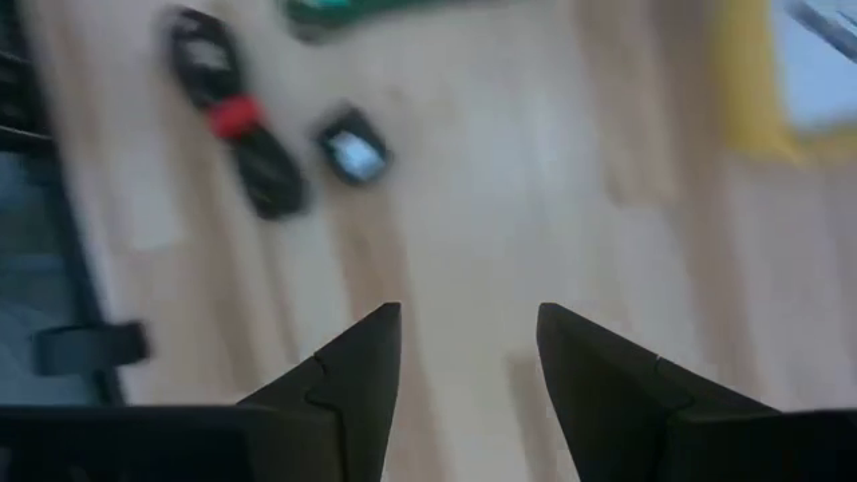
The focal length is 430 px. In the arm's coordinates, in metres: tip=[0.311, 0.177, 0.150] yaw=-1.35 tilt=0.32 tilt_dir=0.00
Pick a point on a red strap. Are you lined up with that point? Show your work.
Red strap: at (233, 115)
Spot straight below the gripper: (428, 260)
Gap right in the picture ≈ -0.108 m
Gap up in the picture ≈ 0.082 m
Picture right, in the arm's axes = (cos(yaw), sin(yaw)) = (cos(-1.35), sin(-1.35)) = (0.219, -0.976)
Picture up, in the arm's axes = (-sin(yaw), cos(yaw)) = (0.976, 0.219)
Move = gap right × picture right + gap up × picture up = -0.108 × (0.219, -0.976) + 0.082 × (0.976, 0.219) = (0.056, 0.123) m
Target = tip + move = (0.311, 0.177) + (0.056, 0.123) = (0.367, 0.300) m
Length of the move = √(0.056² + 0.123²) = 0.135 m
Lined up (within 0.02 m)? 0.135 ≥ 0.02, so no
